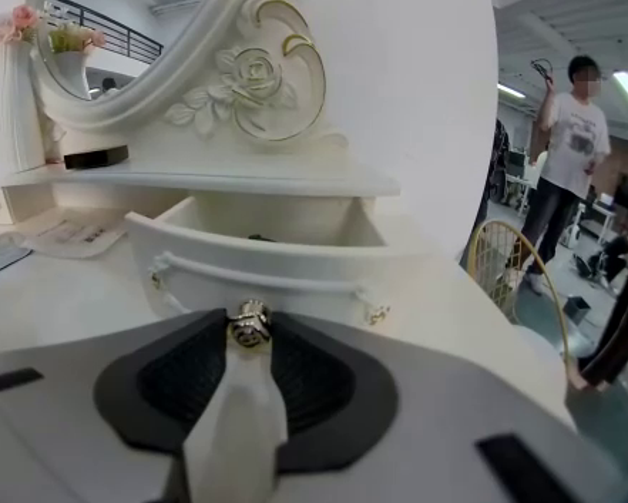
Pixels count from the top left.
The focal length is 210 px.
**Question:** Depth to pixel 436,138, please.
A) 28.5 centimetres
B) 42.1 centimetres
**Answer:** A) 28.5 centimetres

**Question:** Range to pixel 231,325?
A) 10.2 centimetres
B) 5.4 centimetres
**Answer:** A) 10.2 centimetres

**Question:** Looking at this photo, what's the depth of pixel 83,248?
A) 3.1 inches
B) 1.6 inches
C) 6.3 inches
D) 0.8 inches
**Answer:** C) 6.3 inches

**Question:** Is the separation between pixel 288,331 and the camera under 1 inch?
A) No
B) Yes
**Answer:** A) No

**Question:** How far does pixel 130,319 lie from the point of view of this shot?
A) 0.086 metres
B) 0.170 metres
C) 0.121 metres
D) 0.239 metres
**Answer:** C) 0.121 metres

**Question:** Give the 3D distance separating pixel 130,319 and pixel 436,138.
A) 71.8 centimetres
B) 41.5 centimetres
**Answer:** B) 41.5 centimetres

